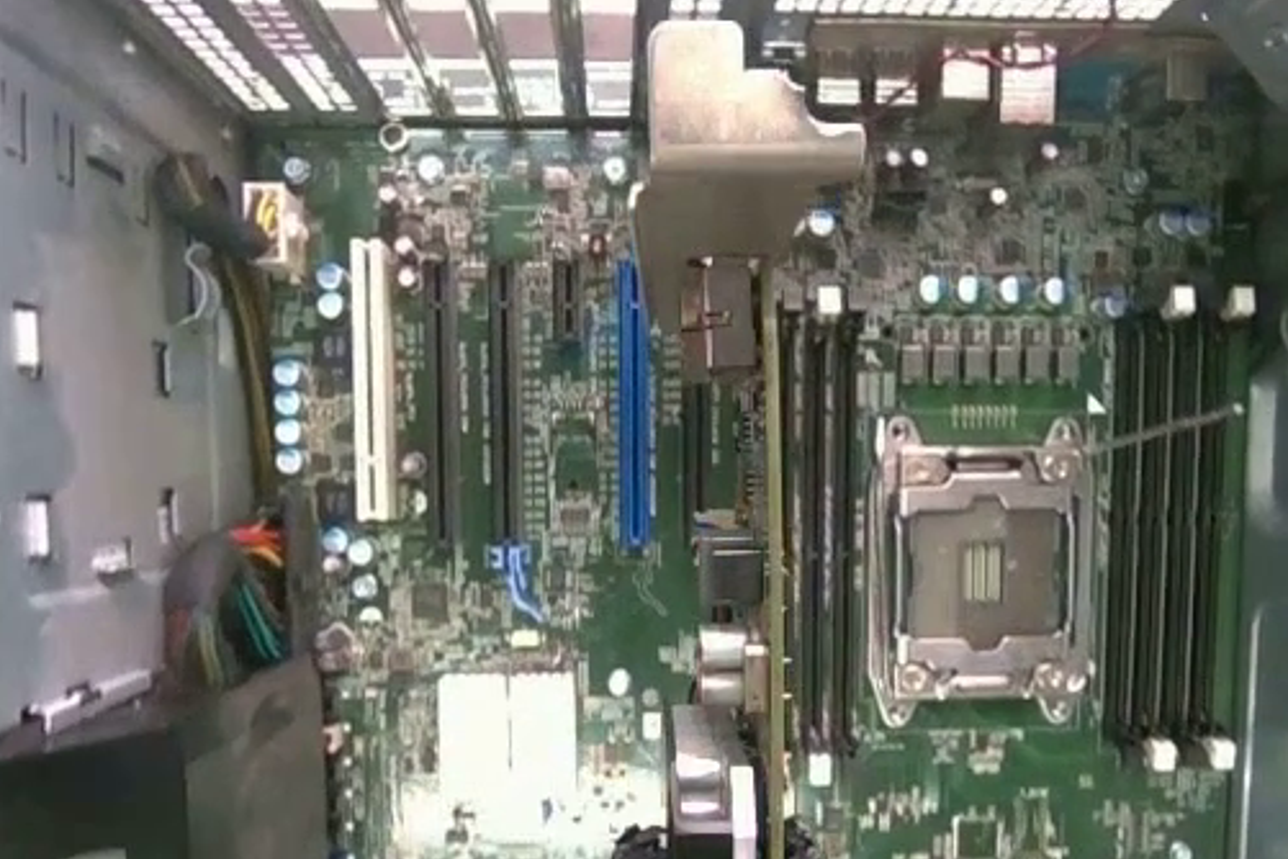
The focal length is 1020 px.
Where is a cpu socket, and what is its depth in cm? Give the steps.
Location: (975, 531)
Opposite edges: (980, 448), (980, 698)
Size in pixels = 698 − 448 = 250 px
Real size ≈ 8.2 cm
Distance from the camera = focal length × real size ÷ size in pixels = 1020 × 8.2 ÷ 250 = 33.5 cm
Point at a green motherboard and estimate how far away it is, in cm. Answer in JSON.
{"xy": [975, 291], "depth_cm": 32.3}
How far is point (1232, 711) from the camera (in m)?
0.346
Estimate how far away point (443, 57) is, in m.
0.270
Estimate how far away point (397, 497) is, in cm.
32.2
